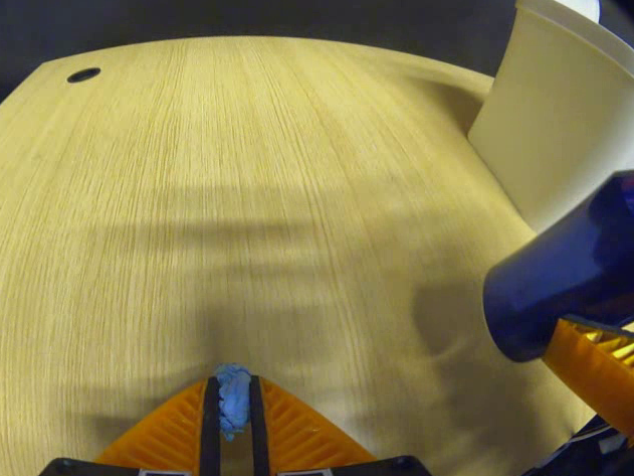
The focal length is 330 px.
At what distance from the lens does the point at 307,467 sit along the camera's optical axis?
6.9cm

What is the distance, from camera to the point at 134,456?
6.0cm

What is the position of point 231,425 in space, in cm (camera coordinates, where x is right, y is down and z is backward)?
(-2.7, 8.0, -10.0)

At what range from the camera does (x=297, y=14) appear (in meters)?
0.431

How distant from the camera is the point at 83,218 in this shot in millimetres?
181

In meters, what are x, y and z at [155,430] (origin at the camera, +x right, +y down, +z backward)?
(-0.048, 0.072, -0.077)

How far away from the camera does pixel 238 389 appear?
11.5 cm

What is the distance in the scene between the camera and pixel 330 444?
8.2 centimetres

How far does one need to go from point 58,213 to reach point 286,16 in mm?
506

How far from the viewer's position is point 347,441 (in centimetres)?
8.4

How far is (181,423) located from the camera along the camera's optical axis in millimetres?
85

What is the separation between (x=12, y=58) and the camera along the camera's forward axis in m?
0.286

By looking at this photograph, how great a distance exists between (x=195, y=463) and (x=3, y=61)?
70.6cm

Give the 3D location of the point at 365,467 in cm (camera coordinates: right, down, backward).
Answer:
(1.8, 6.6, -6.3)
